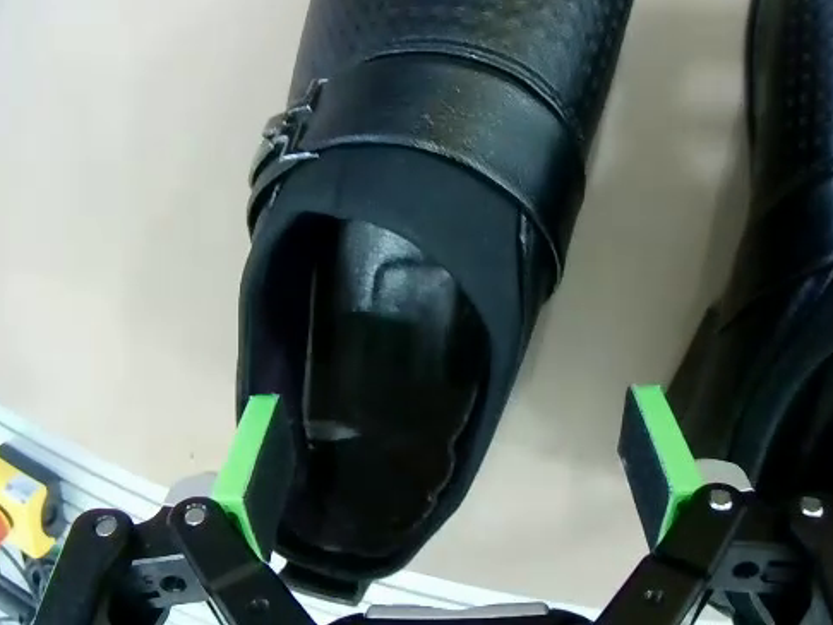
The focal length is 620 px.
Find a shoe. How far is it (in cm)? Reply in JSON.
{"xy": [419, 173], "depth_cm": 11.6}
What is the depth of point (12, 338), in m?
0.26
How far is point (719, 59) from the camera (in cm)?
18.8
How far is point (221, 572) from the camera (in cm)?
7.8
